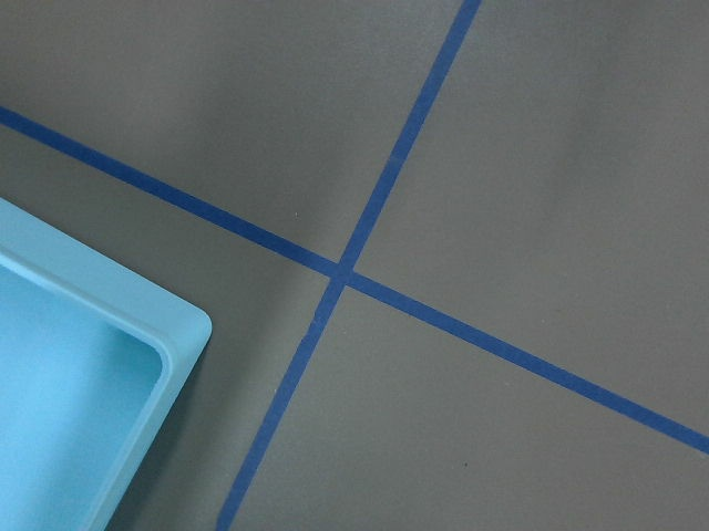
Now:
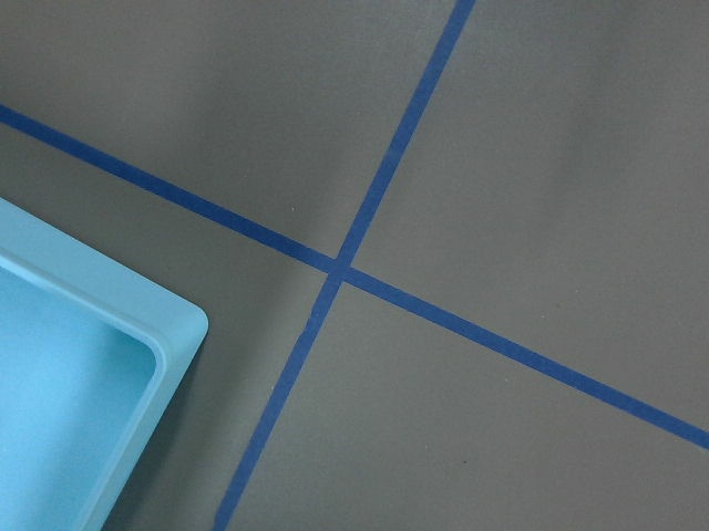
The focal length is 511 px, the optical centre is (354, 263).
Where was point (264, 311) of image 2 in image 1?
[267, 314]
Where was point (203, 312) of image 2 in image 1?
[206, 315]
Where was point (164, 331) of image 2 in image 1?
[170, 334]
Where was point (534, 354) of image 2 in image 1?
[534, 358]
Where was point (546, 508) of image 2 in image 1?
[546, 511]
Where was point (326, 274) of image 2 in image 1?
[328, 278]
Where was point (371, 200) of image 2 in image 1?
[374, 205]
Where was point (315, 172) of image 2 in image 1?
[318, 177]
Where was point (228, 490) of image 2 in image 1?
[230, 492]
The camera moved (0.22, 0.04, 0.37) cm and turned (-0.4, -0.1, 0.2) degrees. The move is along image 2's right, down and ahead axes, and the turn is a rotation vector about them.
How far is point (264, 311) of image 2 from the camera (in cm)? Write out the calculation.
In image 1: (267, 314)
Lens distortion: small
Without the rotation = (267, 314) rotated by (0.4, 0.1, -0.2) degrees = (268, 311)
Shift in x = 268 − 264 = 4 px, too small to triangulate
Depth ≈ 32.6 cm
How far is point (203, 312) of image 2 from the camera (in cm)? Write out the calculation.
In image 1: (206, 315)
Lens distortion: small
Without the rotation = (206, 315) rotated by (0.4, 0.1, -0.2) degrees = (207, 312)
Shift in x = 207 − 203 = 4 px, too small to triangulate
Depth ≈ 32.2 cm
